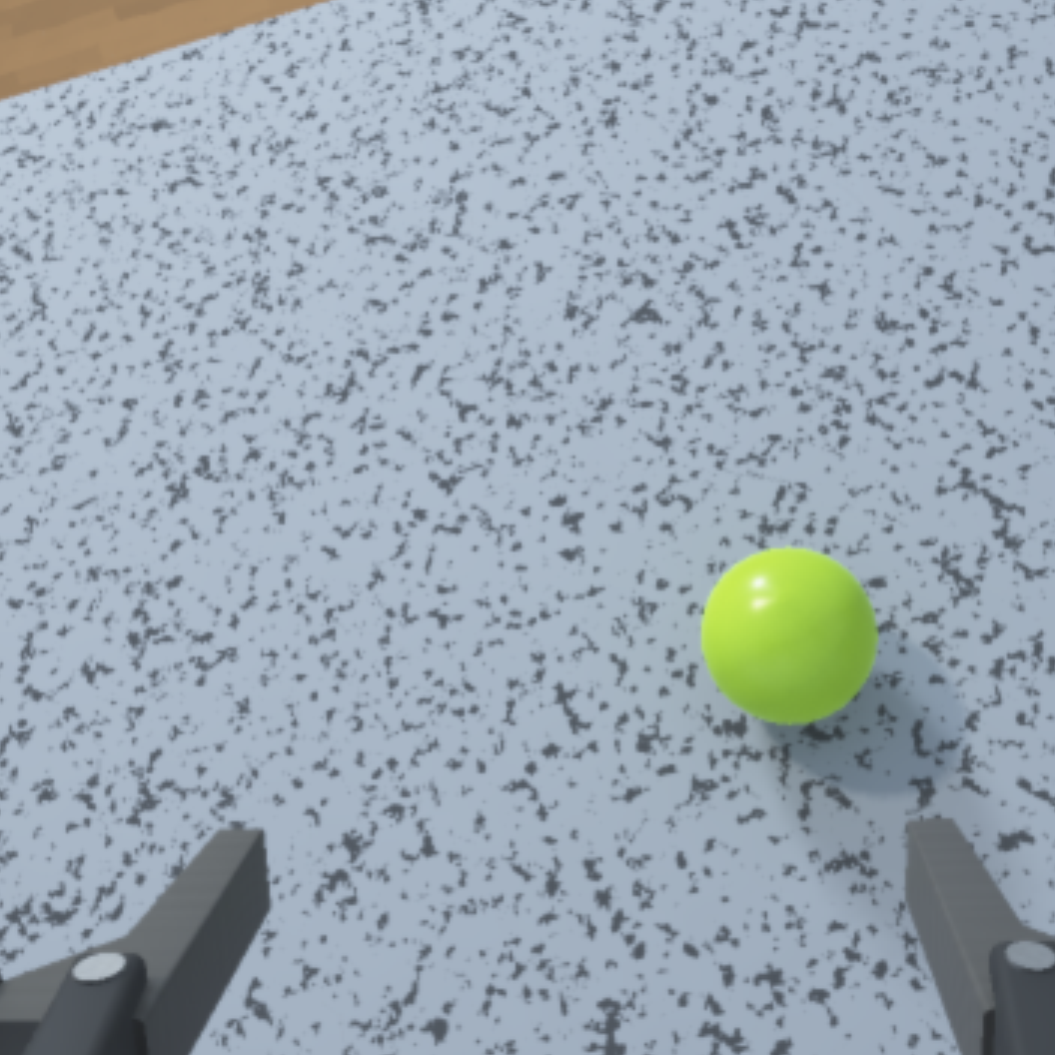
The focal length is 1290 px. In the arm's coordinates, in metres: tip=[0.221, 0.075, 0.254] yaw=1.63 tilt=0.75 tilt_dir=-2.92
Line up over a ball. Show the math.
Ball: pixel (789, 636)
Where the gripper would land, going straight down: (732, 1032)
Gap right in the picture ≈ 0.021 m
Gap up in the picture ≈ 0.078 m
Picture right, in the arm's axes = (cos(yaw), sin(yaw)) = (cos(1.63), sin(1.63)) = (-0.059, 0.998)
Picture up, in the arm's axes = (-sin(yaw), cos(yaw)) = (-0.998, -0.059)
Move = gap right · picture right + gap up · picture up = 0.021 · (-0.059, 0.998) + 0.078 · (-0.998, -0.059) = (-0.079, 0.016) m
Goal = tip + move = (0.221, 0.075) + (-0.079, 0.016) = (0.142, 0.091) m
Distance to move = √((-0.079)² + 0.016²) = 0.081 m
Lined up to begin with (within 0.02 m)? 0.081 ≥ 0.02, so no
